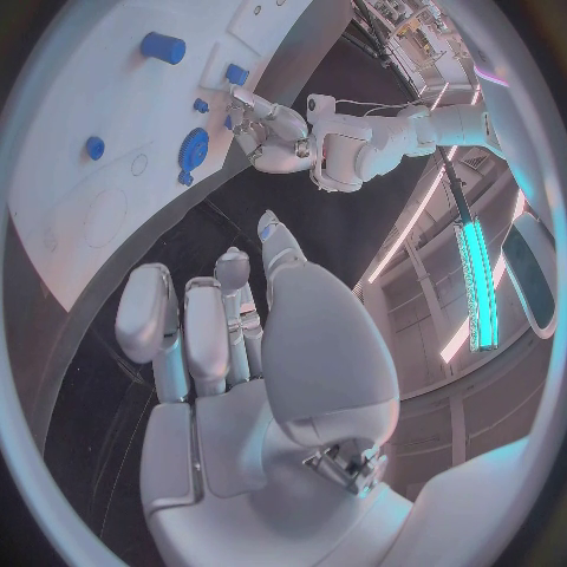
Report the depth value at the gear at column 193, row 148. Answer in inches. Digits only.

7.4

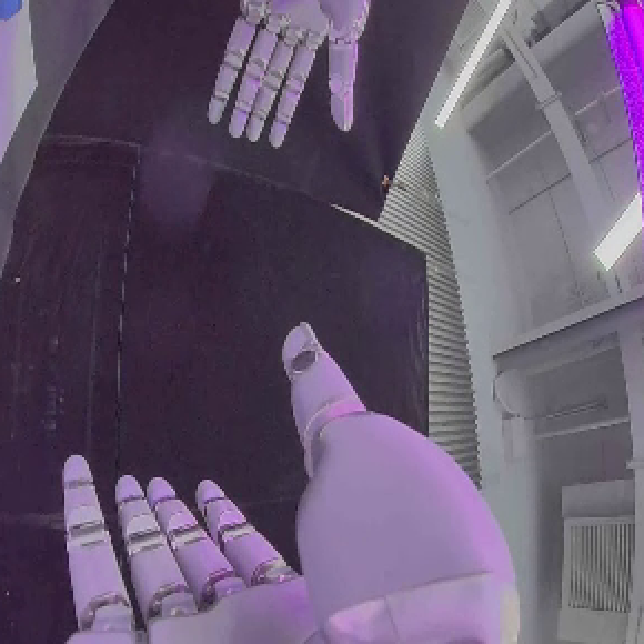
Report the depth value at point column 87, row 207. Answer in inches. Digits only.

25.2

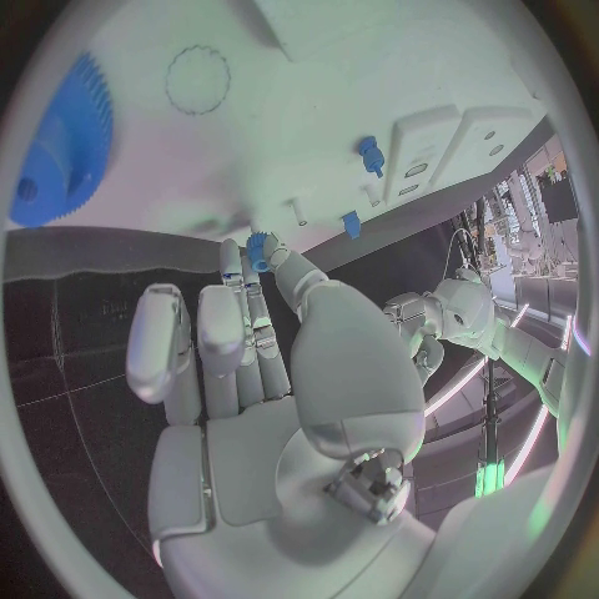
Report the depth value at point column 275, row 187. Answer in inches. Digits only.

4.4

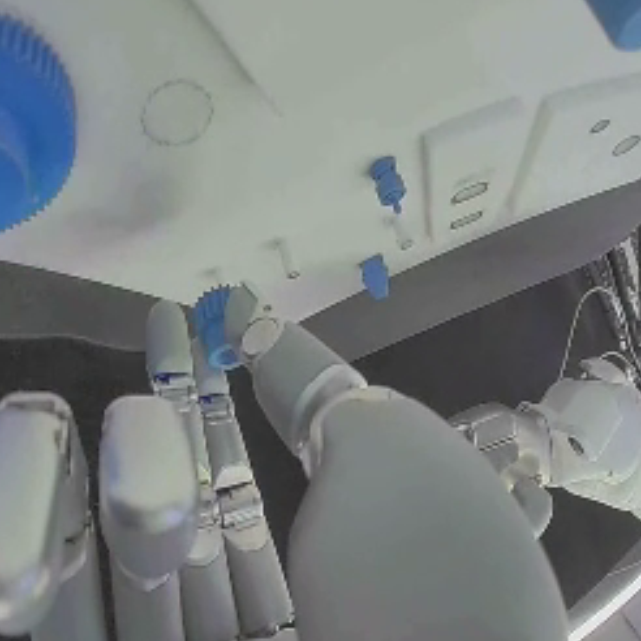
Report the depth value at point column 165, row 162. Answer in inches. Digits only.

4.8

